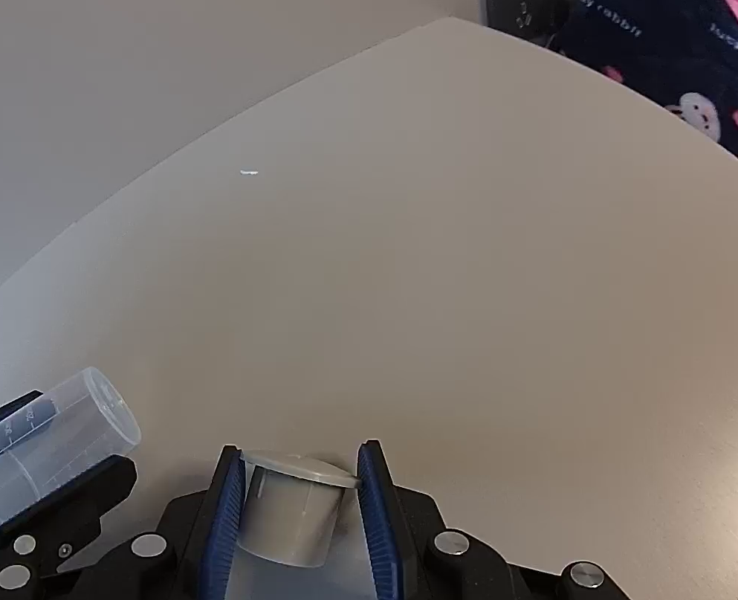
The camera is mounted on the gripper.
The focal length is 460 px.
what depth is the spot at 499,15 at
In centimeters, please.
around 32 cm
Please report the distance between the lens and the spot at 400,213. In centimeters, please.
around 19 cm
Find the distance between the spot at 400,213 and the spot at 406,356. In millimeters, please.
around 66 mm
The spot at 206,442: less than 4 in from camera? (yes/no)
no
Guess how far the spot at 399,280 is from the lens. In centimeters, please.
around 17 cm
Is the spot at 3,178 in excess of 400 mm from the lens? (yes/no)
no
